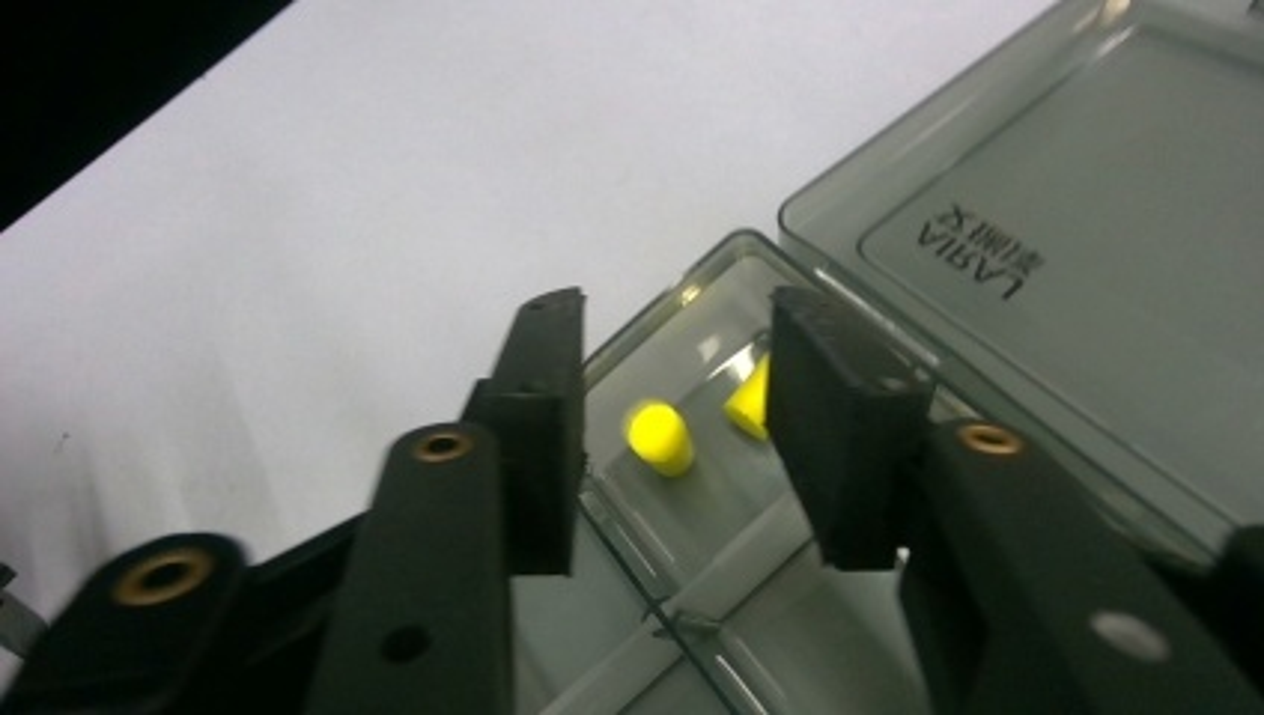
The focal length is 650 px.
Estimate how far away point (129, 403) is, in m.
0.240
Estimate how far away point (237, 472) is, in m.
0.210
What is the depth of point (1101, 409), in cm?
14.1
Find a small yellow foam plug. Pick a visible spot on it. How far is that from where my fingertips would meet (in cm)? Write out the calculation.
Where the fingertips would meet: pixel (682, 395), depth ≈ 11.2 cm
Small yellow foam plug: pixel (660, 442), depth ≈ 14.6 cm
Ahead = object depth − fingertip depth = 14.6 − 11.2 = 3.4 cm
Right of the fingertips ≈ -0.2 cm
Down from the fingertips ≈ 1.3 cm
Distance = √(ahead² + right² + down²) = √(3.4² + (-0.2)² + 1.3²) = 3.6 cm
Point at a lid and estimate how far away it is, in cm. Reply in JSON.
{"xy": [1038, 224], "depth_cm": 16.2}
